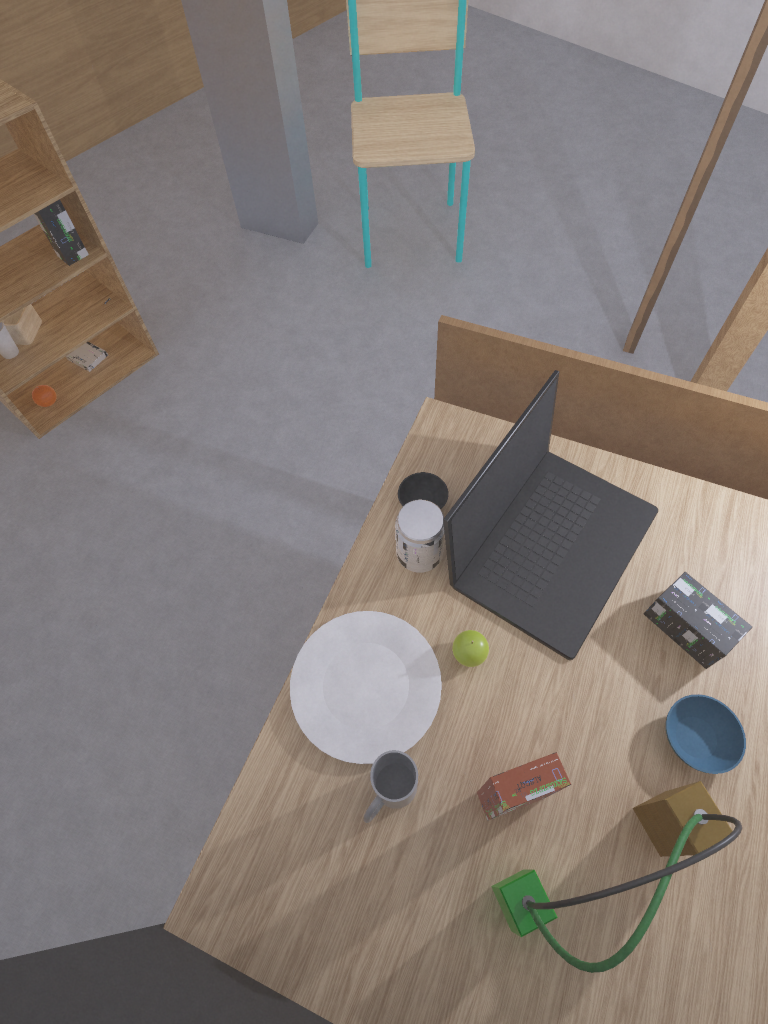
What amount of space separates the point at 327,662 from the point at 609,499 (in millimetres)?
605

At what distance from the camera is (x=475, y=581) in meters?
1.11

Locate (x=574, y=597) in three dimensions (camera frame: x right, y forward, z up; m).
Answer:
(0.332, 1.089, -0.149)

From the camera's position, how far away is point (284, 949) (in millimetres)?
863

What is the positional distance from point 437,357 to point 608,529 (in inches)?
20.14

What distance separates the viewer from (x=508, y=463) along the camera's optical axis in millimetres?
1054

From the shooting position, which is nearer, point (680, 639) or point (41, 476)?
point (680, 639)

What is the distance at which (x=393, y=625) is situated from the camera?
1.07m

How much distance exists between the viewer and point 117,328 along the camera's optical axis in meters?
2.48

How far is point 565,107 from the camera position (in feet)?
10.38

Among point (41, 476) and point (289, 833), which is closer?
point (289, 833)

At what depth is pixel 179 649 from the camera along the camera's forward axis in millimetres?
1832

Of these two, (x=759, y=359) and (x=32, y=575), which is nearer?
(x=32, y=575)

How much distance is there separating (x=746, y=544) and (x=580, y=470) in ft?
1.05

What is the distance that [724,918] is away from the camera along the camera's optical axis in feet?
2.83

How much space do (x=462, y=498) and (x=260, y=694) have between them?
42.39 inches

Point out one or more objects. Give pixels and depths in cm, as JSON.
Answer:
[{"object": "box", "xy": [697, 620], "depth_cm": 99.5}]

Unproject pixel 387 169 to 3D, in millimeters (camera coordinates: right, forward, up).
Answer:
(17, 2958, 1619)
